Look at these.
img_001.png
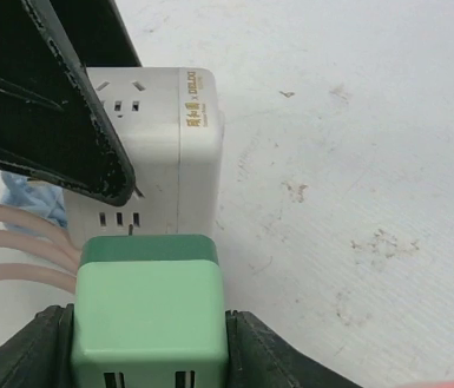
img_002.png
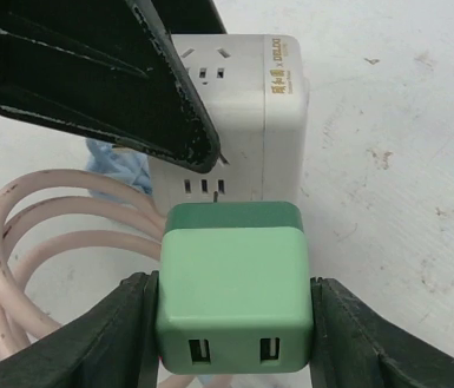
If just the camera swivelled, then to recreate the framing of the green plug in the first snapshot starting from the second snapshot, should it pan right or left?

right

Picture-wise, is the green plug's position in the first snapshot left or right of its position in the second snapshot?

left

